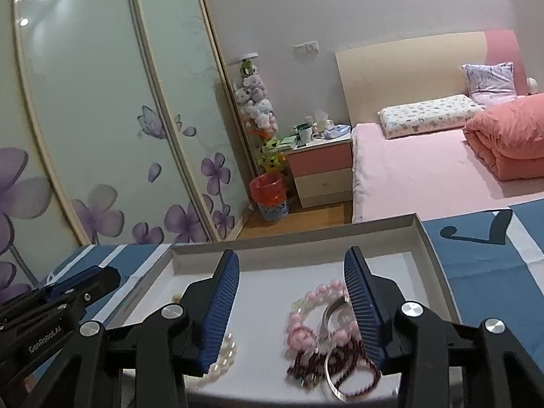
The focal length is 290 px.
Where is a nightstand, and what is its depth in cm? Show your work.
Position in the image: (319, 165)
Endpoints: (316, 139), (327, 204)
Size in the image = √((327 − 316)² + (204 − 139)²) = 66 px
Physical size ≈ 46.1 cm
Distance from the camera = focal length × physical size ÷ size in the image = 290 × 46.1 ÷ 66 = 202.6 cm
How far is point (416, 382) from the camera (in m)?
0.05
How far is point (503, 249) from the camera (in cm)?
23.7
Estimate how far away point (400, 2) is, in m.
1.68
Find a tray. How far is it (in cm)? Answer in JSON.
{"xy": [283, 266], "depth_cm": 32.8}
